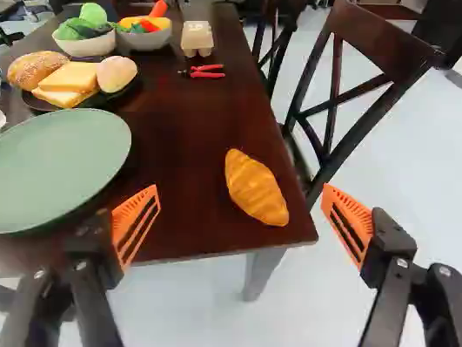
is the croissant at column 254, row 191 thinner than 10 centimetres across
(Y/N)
Y
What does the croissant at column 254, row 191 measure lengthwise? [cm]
12.3 centimetres
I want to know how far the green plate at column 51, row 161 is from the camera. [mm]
340 millimetres
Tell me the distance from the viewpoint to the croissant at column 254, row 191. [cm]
27.6 centimetres
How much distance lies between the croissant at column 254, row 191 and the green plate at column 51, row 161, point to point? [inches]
13.4 inches
